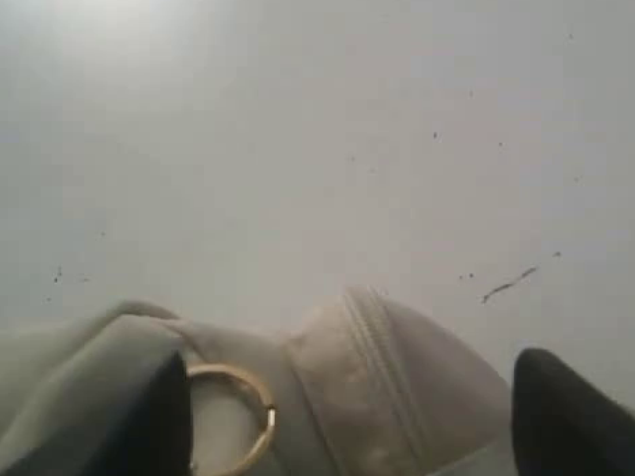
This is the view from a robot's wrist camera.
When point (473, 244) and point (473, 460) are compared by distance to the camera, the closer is point (473, 460).
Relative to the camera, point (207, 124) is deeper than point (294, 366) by 21.1 centimetres.
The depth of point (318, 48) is 38.9 centimetres.
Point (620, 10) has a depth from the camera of 35.7 centimetres.
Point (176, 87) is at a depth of 39.8 centimetres.
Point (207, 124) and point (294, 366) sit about 23.9 centimetres from each other.
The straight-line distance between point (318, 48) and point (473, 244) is 15.5 centimetres.
